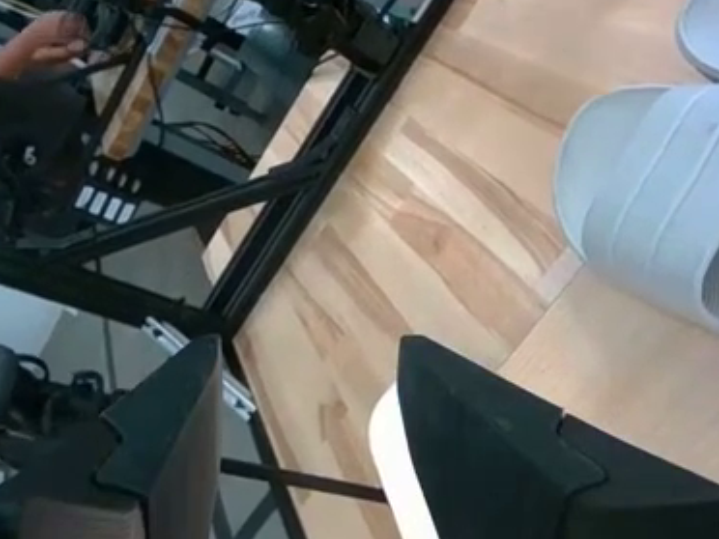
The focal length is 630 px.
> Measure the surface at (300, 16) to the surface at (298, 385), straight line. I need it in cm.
34.1
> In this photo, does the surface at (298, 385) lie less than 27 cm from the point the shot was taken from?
no
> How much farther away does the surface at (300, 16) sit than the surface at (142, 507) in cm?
49.4
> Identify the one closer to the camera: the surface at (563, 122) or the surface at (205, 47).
surface at (563, 122)
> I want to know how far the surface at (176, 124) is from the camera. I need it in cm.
173.7
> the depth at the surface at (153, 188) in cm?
180.7
